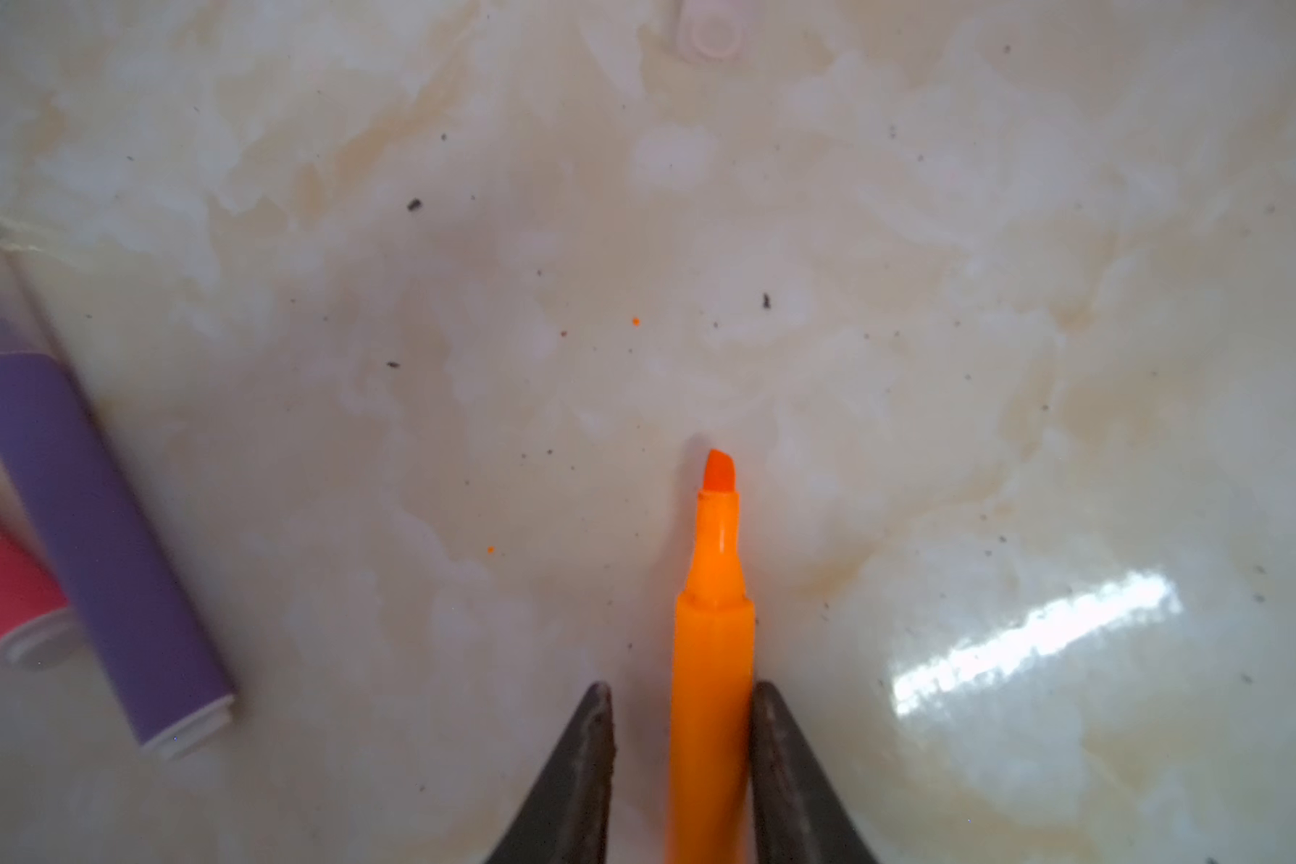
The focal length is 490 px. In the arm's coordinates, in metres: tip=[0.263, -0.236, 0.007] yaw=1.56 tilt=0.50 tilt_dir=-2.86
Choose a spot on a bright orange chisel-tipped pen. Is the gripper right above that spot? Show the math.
Bright orange chisel-tipped pen: at (712, 662)
Going straight down, the gripper lands at: (672, 715)
Gap right in the picture ≈ 0.008 m
Gap up in the picture ≈ 0.012 m
Picture right, in the arm's axes = (cos(yaw), sin(yaw)) = (cos(1.56), sin(1.56)) = (0.011, 1.000)
Picture up, in the arm's axes = (-sin(yaw), cos(yaw)) = (-1.000, 0.011)
Move = gap right × picture right + gap up × picture up = 0.008 × (0.011, 1.000) + 0.012 × (-1.000, 0.011) = (-0.012, 0.008) m
Target = tip + move = (0.263, -0.236) + (-0.012, 0.008) = (0.251, -0.228) m
Distance to move = √((-0.012)² + 0.008²) = 0.014 m
Lined up (within 0.02 m)? 0.014 < 0.02, so yes
